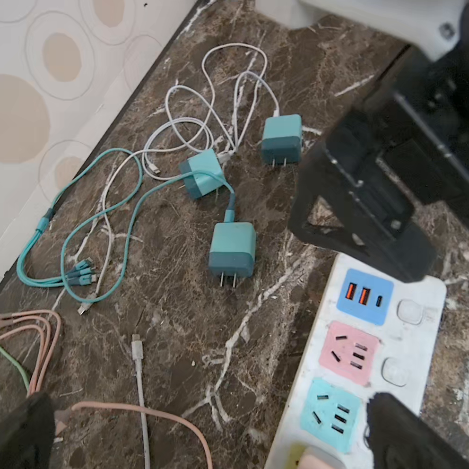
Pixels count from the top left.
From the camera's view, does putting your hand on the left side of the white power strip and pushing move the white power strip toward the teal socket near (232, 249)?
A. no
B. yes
A
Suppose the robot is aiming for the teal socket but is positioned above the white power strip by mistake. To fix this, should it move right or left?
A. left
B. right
A
